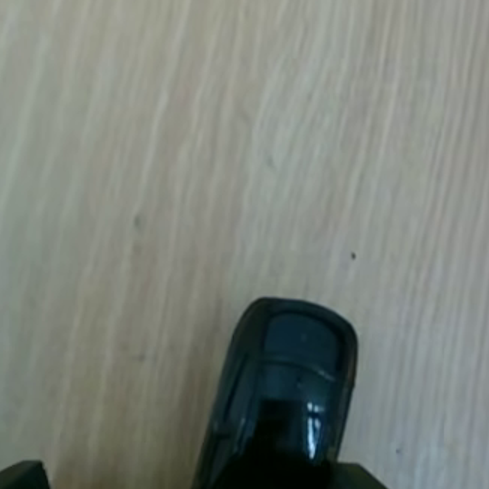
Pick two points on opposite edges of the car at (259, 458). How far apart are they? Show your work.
True span ≈ 2.6 cm
Opposite edges: (204, 444), (329, 477)
Span in pixels = √((329 − 204)² + (477 − 444)²) = 129 px
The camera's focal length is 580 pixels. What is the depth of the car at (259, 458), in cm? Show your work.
Depth = focal length × true span / span in pixels = 580 × 2.6 / 129 = 11.7 cm
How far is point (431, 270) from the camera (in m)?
0.145
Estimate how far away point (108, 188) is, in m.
0.136
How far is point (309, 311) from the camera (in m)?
0.121
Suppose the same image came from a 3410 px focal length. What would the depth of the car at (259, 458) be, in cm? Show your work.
Depth = focal length × true span / span in pixels = 3410 × 2.6 / 129 = 68.7 cm
